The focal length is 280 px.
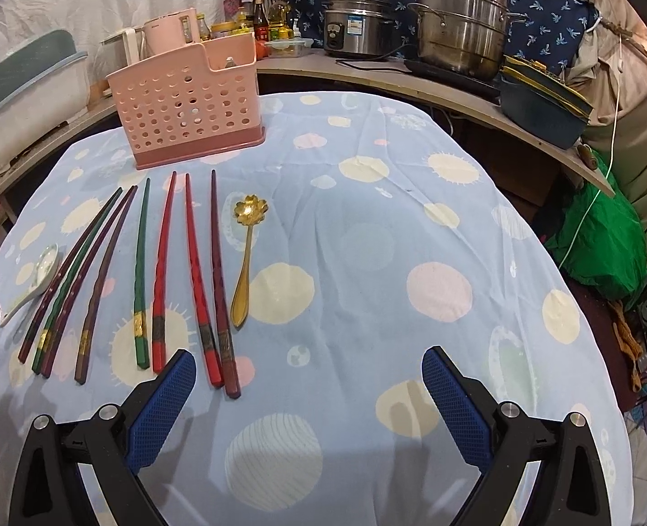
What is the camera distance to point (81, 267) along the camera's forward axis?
190 mm

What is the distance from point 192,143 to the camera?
298 mm

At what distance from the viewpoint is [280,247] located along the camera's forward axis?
0.663ft

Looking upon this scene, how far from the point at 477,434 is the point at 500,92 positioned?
70.4 cm

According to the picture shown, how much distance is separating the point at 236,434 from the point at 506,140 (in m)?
0.739

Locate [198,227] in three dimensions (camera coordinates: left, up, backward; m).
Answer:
(0.104, 0.031, -0.219)

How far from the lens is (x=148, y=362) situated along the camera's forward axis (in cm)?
13.9

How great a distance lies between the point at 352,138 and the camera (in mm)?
325

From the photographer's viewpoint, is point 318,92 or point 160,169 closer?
point 160,169

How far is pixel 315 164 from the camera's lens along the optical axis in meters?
0.277

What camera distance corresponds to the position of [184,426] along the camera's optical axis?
0.384 feet

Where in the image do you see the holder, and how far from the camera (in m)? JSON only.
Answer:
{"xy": [189, 106], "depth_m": 0.262}

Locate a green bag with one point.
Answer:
(597,242)

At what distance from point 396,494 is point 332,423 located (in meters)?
0.050

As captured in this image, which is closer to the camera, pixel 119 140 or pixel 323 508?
pixel 323 508

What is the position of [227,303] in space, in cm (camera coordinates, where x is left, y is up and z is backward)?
(6.1, -2.5, -17.1)

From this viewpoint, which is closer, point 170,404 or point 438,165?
point 170,404

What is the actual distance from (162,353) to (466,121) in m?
0.718

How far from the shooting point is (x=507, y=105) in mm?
451
